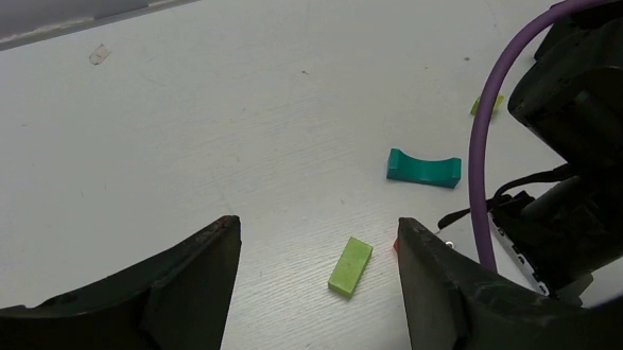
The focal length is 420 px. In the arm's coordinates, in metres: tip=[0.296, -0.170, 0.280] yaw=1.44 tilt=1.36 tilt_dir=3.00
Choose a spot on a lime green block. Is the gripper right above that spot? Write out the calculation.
Lime green block: pixel (347, 272)
Where the gripper would land: (316, 329)
Offset right in the picture ≈ 0.028 m
Offset up in the picture ≈ 0.047 m
Picture right, in the arm's axes = (cos(yaw), sin(yaw)) = (cos(1.44), sin(1.44)) = (0.130, 0.991)
Picture up, in the arm's axes = (-sin(yaw), cos(yaw)) = (-0.991, 0.130)
Move = offset right × picture right + offset up × picture up = 0.028 × (0.130, 0.991) + 0.047 × (-0.991, 0.130) = (-0.043, 0.034) m
Goal = tip + move = (0.296, -0.170) + (-0.043, 0.034) = (0.253, -0.136) m
Distance to move = √((-0.043)² + 0.034²) = 0.055 m
Lined up (within 0.02 m)? 0.055 ≥ 0.02, so no
